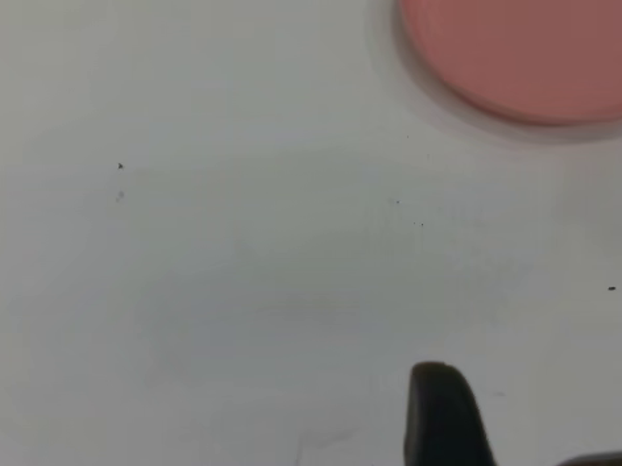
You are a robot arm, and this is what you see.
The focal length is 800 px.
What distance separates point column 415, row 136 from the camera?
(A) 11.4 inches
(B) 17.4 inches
(B)
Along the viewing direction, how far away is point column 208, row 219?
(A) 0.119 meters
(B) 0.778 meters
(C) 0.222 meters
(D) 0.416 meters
(D)
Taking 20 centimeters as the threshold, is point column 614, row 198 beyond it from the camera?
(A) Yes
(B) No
(A)
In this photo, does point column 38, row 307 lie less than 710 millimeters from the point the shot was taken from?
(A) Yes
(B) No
(A)
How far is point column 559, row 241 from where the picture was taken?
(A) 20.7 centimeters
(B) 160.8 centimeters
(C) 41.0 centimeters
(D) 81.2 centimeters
(C)
